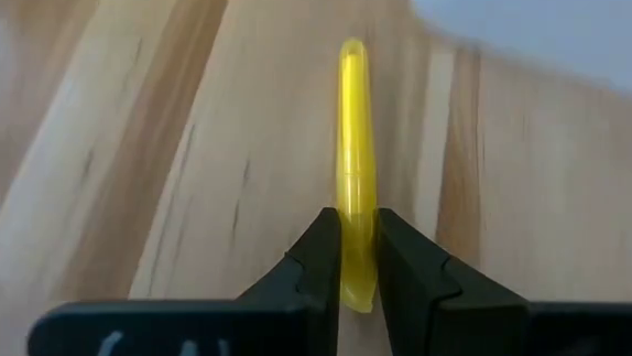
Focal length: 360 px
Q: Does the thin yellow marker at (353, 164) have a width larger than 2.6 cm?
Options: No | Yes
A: No
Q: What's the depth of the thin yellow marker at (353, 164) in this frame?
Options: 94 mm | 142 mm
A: 94 mm
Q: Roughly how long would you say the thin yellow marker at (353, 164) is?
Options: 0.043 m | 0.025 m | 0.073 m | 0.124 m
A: 0.073 m
